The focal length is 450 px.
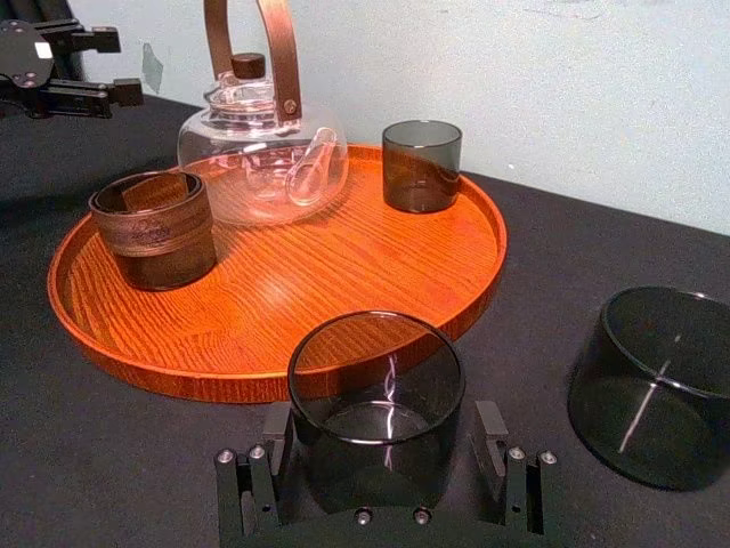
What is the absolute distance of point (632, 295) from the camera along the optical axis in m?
0.20

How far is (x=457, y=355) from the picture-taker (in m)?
0.18

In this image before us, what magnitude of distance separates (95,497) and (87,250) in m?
0.22

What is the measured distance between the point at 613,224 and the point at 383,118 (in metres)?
0.27

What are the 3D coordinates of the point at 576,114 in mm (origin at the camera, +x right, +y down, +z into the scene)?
(180, -143, 384)

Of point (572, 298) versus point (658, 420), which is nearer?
point (658, 420)

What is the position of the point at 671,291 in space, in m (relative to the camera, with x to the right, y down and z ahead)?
(0.138, 0.005, 0.203)

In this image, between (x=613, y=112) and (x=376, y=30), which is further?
(x=376, y=30)

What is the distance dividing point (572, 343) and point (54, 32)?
44.1 cm

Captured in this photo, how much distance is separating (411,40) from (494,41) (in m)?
0.09

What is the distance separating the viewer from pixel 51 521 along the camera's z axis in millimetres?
181

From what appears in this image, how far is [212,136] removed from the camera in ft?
1.13

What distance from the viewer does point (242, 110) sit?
0.34 m

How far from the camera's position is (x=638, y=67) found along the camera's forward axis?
0.34 m

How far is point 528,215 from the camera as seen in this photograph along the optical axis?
382mm

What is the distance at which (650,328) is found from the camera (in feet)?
0.69

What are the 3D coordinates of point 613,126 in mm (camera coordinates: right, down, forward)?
(204, -129, 371)

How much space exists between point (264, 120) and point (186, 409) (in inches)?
8.50

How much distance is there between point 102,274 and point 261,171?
0.448ft

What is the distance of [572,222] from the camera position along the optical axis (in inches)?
14.54

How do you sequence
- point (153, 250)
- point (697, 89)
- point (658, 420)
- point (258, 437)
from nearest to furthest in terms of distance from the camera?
point (658, 420) < point (258, 437) < point (153, 250) < point (697, 89)

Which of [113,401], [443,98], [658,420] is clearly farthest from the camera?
[443,98]

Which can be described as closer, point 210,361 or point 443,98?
point 210,361
